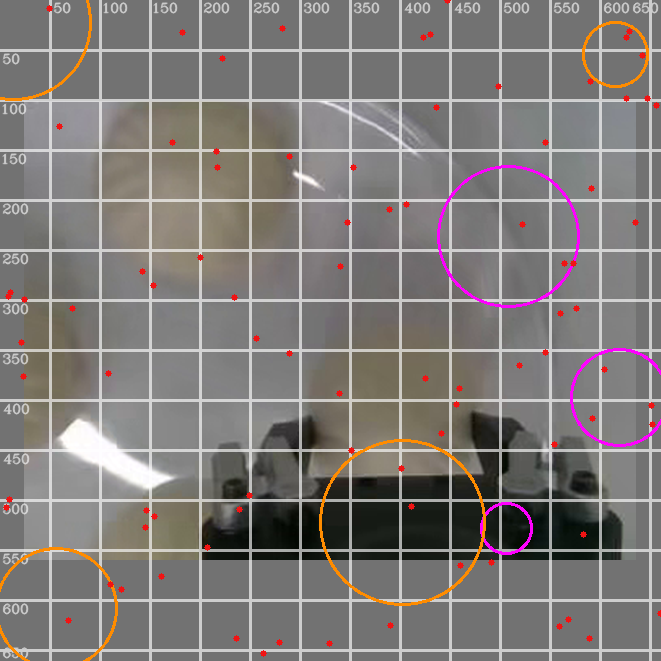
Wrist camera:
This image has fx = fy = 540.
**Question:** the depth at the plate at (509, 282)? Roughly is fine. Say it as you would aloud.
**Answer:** Ten inches

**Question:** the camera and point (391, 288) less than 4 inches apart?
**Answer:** No

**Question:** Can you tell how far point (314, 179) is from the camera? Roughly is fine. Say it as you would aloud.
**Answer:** Ten inches

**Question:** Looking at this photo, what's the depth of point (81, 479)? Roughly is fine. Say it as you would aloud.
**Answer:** Ten inches

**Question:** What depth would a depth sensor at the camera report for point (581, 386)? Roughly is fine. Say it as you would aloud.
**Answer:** Ten inches

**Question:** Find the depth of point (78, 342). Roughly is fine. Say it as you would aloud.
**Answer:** Ten inches

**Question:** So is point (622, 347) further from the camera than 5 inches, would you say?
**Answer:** Yes

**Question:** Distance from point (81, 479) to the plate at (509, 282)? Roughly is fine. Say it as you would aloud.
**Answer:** Nine inches

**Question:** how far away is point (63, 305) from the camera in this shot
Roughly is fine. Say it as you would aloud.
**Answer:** Ten inches

